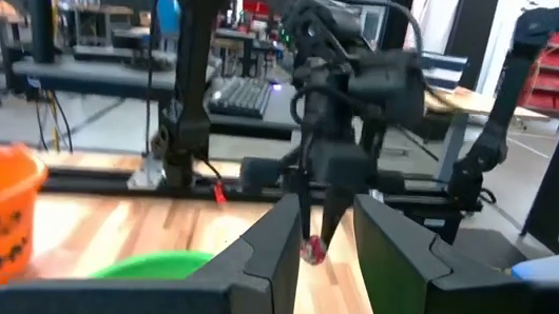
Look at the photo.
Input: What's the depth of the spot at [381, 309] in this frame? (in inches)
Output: about 3.2 inches
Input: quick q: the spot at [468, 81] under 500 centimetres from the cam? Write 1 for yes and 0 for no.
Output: 1
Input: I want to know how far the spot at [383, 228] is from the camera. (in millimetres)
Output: about 80 millimetres
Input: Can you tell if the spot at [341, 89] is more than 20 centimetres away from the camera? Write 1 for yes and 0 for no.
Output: 1
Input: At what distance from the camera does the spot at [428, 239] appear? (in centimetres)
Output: about 7.2 centimetres
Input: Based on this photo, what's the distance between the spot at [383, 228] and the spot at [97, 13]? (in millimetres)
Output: about 5708 millimetres
